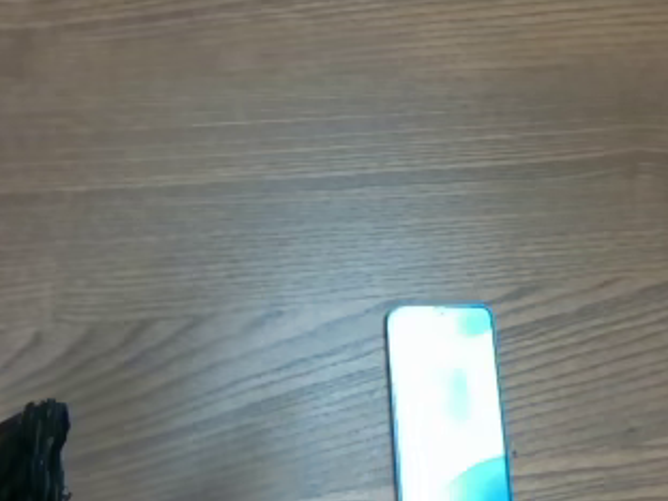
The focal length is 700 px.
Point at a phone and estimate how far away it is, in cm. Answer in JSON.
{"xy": [452, 472], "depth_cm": 45.0}
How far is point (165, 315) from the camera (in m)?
0.445
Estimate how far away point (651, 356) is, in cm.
51.8
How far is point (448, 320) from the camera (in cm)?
48.0
